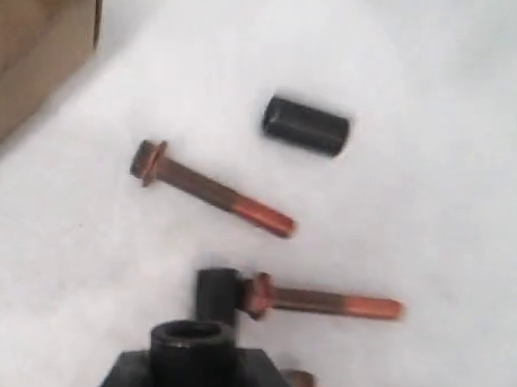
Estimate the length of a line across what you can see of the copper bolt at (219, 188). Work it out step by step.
Physical size ≈ 5.2 cm
Edge pixels: (134, 156), (270, 207)
Apparent size = sqrt((270 - 134)^2 + (207 - 156)^2) = 145 px
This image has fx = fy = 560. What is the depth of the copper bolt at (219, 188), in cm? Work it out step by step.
Distance = focal length * physical size / apparent size = 560 * 5.2 / 145 = 20.1 cm
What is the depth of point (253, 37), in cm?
20.2
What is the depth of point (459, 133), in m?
0.219
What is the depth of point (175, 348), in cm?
10.3
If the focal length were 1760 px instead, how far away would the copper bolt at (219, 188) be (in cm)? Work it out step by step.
Distance = focal length * physical size / apparent size = 1760 * 5.2 / 145 = 63.1 cm
